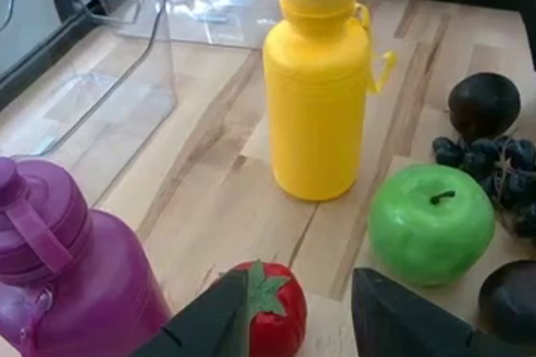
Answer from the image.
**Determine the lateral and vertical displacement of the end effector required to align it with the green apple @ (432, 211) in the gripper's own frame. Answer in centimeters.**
The alignment correction needed for the green apple @ (432, 211) in the tool frame is 9.8 centimeters right and 5.4 centimeters down.

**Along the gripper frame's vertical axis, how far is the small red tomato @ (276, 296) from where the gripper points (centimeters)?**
In gripper coordinates, the vertical correction needed to align with the small red tomato @ (276, 296) is 9.3 centimeters down.

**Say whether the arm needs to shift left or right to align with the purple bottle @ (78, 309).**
Left, judging by the image.

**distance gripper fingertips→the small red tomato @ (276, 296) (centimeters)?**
The fingertips are 17.6 centimeters from the small red tomato @ (276, 296).

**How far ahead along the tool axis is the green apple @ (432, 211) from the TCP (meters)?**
The green apple @ (432, 211) is 0.187 meters ahead.

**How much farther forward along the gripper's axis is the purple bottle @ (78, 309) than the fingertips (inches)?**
Approx. 2.9 inches.

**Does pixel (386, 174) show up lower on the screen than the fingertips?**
No.

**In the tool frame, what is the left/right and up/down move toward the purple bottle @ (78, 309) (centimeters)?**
The in-plane displacement from the gripper axis to the purple bottle @ (78, 309) amounts to 8.4 centimeters left and 5.3 centimeters down.

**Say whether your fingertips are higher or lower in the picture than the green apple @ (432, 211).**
The fingertips are lower in the picture.

